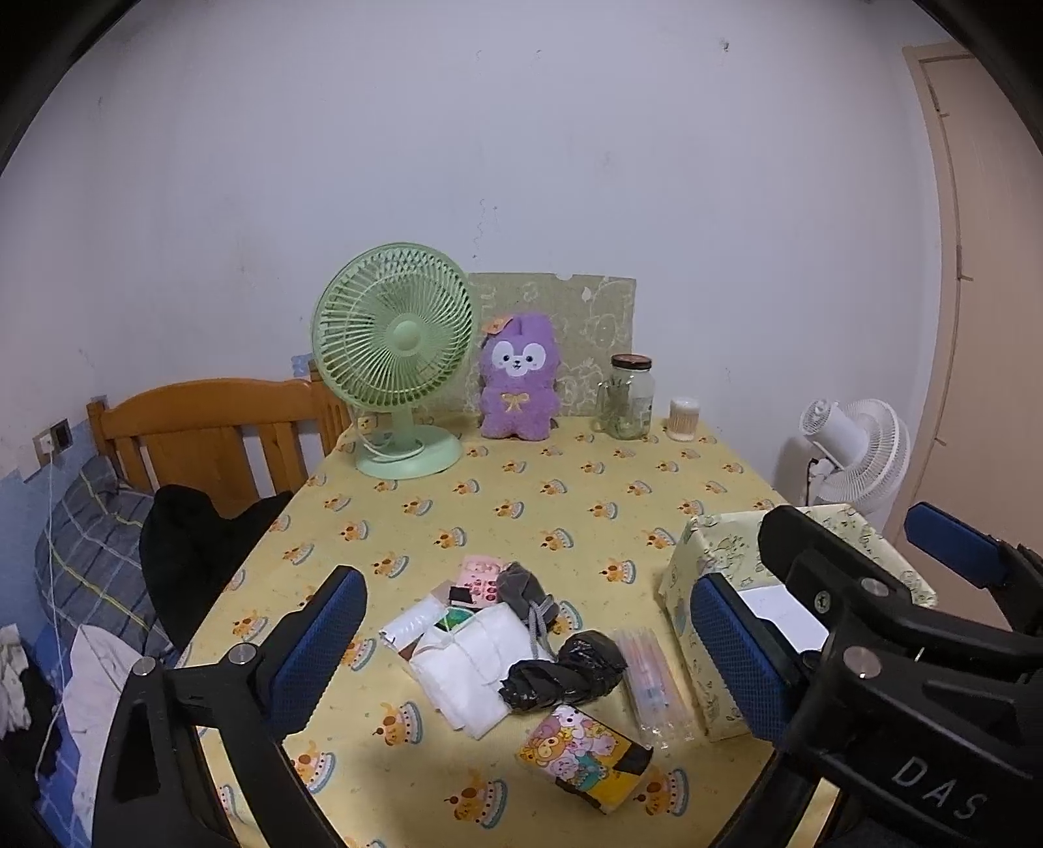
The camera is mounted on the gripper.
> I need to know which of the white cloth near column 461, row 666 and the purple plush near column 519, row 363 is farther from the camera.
The purple plush.
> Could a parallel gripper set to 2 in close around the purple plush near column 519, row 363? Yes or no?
No.
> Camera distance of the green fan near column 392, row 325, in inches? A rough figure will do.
17 in.
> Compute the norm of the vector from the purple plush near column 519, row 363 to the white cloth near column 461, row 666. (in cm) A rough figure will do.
52 cm.
